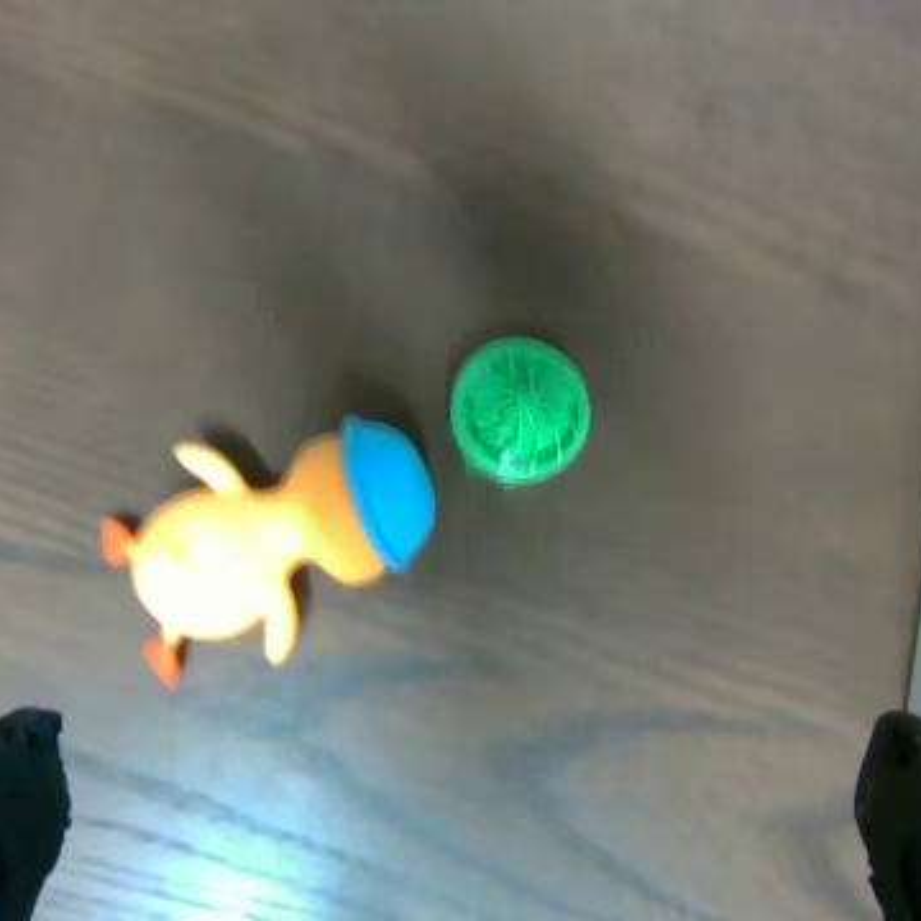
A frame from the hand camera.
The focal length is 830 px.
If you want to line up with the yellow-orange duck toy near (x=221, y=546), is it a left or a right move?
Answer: left
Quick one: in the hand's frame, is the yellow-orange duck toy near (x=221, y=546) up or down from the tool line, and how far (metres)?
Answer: down 0.069
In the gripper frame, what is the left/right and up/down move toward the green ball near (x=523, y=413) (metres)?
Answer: right 0.027, down 0.045
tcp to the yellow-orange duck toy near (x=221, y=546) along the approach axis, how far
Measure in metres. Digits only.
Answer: 0.156
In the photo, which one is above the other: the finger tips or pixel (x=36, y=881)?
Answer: the finger tips
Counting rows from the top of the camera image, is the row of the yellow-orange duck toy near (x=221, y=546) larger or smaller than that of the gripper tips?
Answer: smaller
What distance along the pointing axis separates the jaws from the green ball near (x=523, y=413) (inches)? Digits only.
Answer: 8.2
